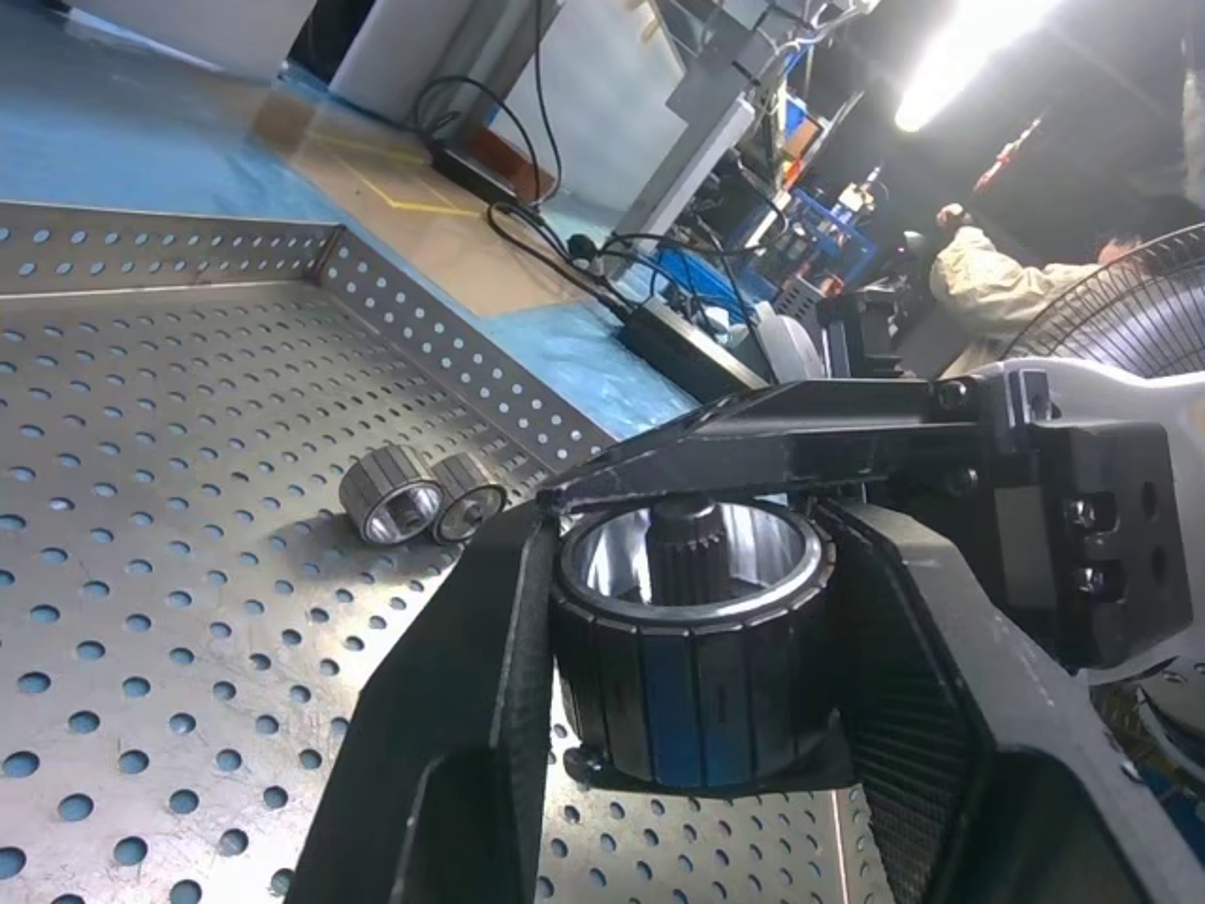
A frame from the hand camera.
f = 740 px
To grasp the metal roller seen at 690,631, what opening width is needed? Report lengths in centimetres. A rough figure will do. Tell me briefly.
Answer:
Looks like 3 centimetres.
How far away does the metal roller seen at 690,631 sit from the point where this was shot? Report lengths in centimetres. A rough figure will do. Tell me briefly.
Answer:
7 centimetres.
